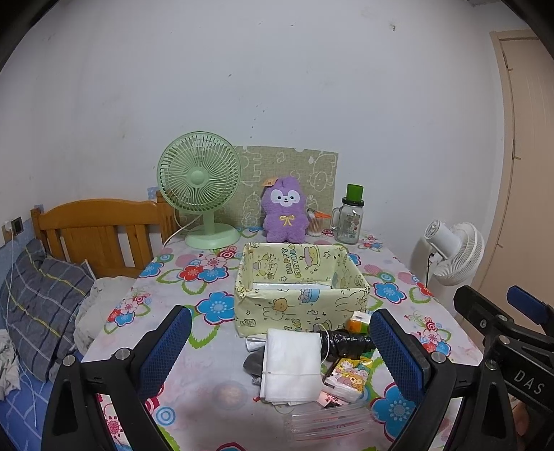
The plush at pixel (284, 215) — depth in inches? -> 26
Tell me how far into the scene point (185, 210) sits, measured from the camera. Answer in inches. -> 22
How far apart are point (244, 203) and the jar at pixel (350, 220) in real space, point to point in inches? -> 14
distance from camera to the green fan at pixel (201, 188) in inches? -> 20
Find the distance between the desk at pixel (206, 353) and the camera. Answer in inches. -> 11
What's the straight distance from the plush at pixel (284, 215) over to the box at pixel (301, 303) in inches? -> 16
